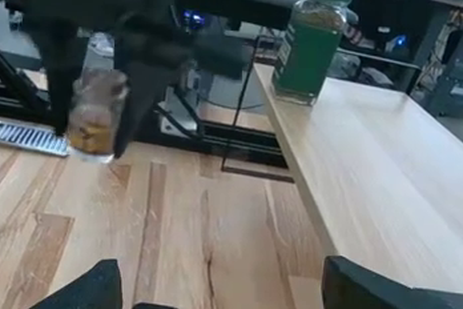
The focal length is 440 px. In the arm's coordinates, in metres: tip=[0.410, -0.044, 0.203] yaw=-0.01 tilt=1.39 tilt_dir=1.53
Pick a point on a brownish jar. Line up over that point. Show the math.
Brownish jar: pixel (93, 112)
Going straight down, the gripper lands: below the picture
Error right in the picture ~ -0.066 m
Error up in the picture ~ 0.191 m
Picture right, in the arm's axes = (cos(yaw), sin(yaw)) = (cos(-0.01), sin(-0.01)) = (1.000, -0.010)
Picture up, in the arm's axes = (-sin(yaw), cos(yaw)) = (0.010, 1.000)
Move = error right * picture right + error up * picture up = -0.066 * (1.000, -0.010) + 0.191 * (0.010, 1.000) = (-0.064, 0.192) m
Goal = tip + move = (0.410, -0.044) + (-0.064, 0.192) = (0.346, 0.148) m
Length of the move = sqrt((-0.064)**2 + 0.192**2) = 0.202 m
Lined up before moving (within 0.02 m)? 0.202 >= 0.02, so no
